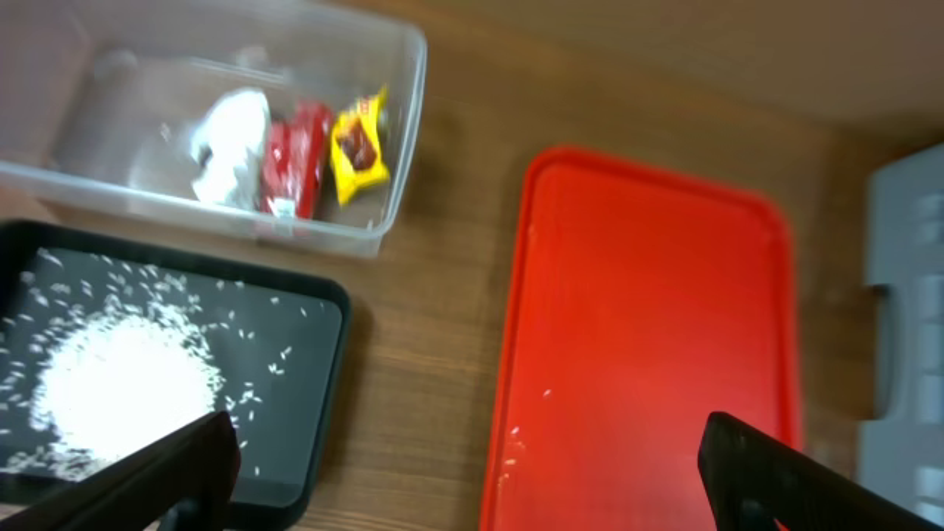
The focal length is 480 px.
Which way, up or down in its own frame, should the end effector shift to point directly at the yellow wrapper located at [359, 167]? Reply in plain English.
In the tool frame, pointing straight at the yellow wrapper located at [359, 167] requires the gripper to move down.

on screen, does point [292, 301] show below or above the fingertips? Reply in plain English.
In the camera image, point [292, 301] is above the fingertips.

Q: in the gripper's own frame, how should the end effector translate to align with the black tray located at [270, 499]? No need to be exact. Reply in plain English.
Along its own axes, the gripper should go toward the black tray located at [270, 499] by 0.15 m left and 0.25 m down.

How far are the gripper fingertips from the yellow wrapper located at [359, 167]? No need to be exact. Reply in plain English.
Distance from the fingertips to the yellow wrapper located at [359, 167]: 0.35 m.

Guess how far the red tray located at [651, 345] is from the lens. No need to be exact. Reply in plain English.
Relative to the camera, the red tray located at [651, 345] sits at a depth of 0.46 m.

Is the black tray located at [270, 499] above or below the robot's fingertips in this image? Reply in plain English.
In the image, the black tray located at [270, 499] is below the robot's fingertips.

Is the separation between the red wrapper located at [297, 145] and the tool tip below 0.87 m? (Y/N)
Y

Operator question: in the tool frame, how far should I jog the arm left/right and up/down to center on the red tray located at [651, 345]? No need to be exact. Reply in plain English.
To center the red tray located at [651, 345] on the tool axis, the gripper moves 0.17 m right and 0.20 m down.

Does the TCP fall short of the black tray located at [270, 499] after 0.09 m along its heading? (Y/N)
Y

